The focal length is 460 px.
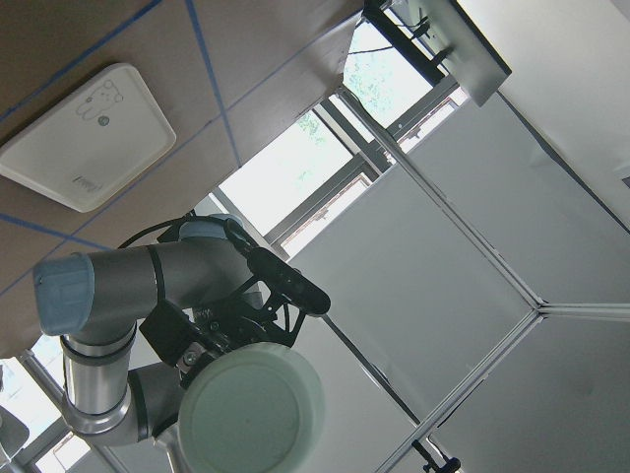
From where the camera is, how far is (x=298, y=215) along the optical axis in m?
2.793

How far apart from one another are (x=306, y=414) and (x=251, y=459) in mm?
45

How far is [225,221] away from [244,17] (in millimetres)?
422

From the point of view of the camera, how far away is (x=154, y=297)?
0.455 metres

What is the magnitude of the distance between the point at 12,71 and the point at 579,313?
4.234 ft

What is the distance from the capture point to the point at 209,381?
1.005ft

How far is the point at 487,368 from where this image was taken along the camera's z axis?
126.1cm

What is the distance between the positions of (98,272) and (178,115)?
48.7 cm

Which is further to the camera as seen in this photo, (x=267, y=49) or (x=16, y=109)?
(x=267, y=49)

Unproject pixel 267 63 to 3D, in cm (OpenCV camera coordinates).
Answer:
(-9.7, -35.5, 92.9)

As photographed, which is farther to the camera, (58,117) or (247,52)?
(247,52)

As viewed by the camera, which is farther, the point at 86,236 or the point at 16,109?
the point at 86,236

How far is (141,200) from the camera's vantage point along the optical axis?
1026mm

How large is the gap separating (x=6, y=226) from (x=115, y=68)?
332 mm

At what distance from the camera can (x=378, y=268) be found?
257.7 centimetres

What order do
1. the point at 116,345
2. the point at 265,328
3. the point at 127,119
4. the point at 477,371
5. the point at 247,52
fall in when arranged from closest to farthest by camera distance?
the point at 265,328, the point at 116,345, the point at 127,119, the point at 247,52, the point at 477,371

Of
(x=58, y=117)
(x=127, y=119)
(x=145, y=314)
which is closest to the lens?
(x=145, y=314)

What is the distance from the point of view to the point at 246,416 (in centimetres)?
30.0

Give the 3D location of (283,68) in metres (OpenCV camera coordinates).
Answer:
(-0.070, -0.373, 1.002)

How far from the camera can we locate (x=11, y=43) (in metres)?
0.467

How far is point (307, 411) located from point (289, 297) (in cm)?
12.6

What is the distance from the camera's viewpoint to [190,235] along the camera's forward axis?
0.499m

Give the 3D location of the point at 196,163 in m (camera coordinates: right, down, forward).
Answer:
(-0.281, -0.179, 1.083)
